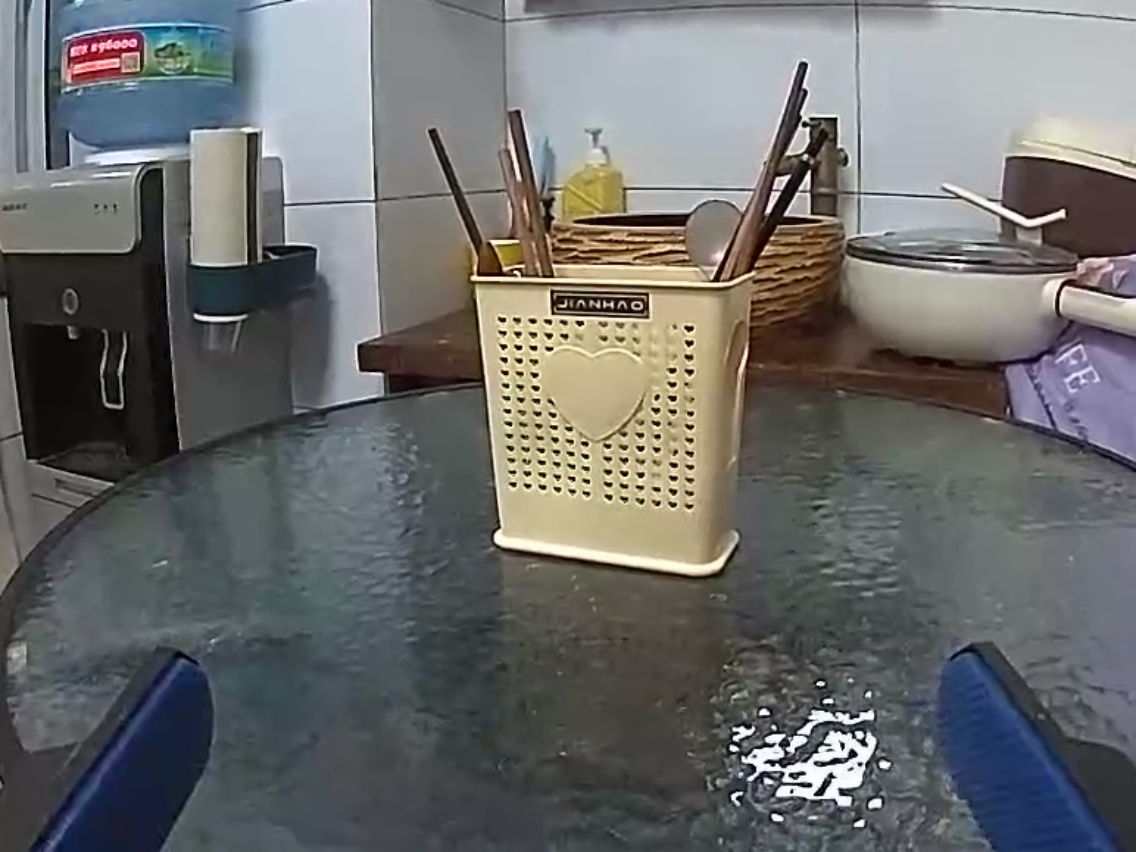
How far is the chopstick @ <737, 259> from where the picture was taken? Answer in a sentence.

The chopstick @ <737, 259> is at a depth of 47 cm.

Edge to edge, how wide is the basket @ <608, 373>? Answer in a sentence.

Width-wise, the basket @ <608, 373> comes in at 14 cm.

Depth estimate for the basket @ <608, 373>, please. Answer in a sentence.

The distance from the camera to the basket @ <608, 373> is 46 cm.

